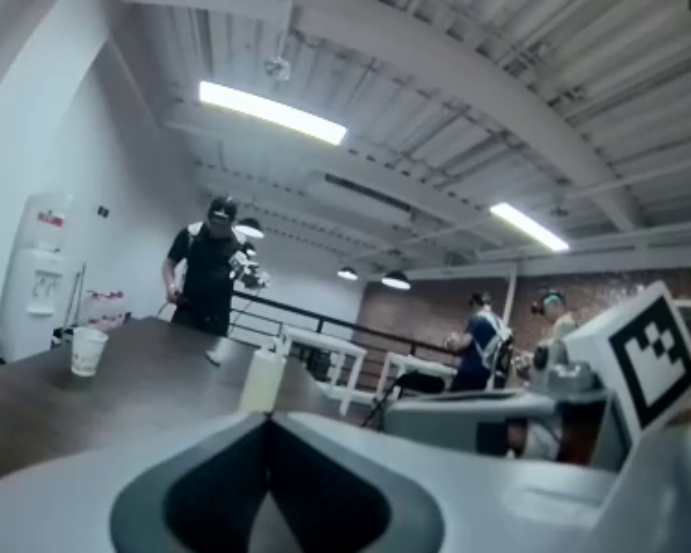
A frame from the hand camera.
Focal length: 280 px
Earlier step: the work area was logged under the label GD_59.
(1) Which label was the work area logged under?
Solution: It was logged under GD_59.
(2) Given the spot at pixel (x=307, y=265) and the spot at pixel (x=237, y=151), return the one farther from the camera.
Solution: the spot at pixel (x=307, y=265)
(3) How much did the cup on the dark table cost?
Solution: The photo can't tell me what the cup cost.
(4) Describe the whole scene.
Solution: A dark table holds a patterned cup and a pale yellowish container, with a gripper in the foreground and a black-and-white square marker on the right. Behind it, a person in dark clothes and a cap stands on the left, and other people are near white tables on the right. The room has a ridged ceiling with bright light panels, a water dispenser by the left wall and a brick wall at the back.
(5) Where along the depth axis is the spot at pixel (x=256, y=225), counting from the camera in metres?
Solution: 3.94 metres
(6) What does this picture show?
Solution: It shows a wide-angle view past a gripper's dark fingers into a large white-walled room, with a dark table, a cup and a few people in the background.
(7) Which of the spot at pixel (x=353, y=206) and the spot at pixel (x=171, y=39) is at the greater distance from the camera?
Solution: the spot at pixel (x=353, y=206)
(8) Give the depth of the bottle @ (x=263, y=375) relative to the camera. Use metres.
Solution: 0.44 metres
